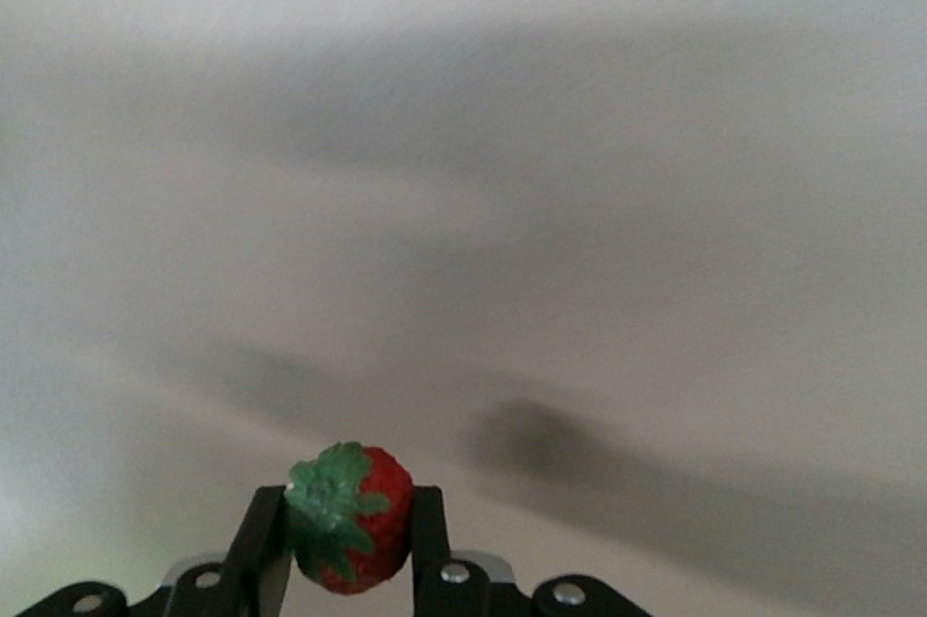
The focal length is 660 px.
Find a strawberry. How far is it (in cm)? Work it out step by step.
Pixel: (349, 517)
Edges: (338, 594), (355, 442)
Size in pixels = sqrt((355 - 338)^2 + (594 - 442)^2) = 153 px
Real size: about 3.3 cm
Distance from the camera = focal length * real size / size in pixels = 660 * 3.3 / 153 = 14.2 cm
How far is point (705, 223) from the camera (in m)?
0.153
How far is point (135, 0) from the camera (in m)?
0.211
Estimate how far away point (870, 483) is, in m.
0.152
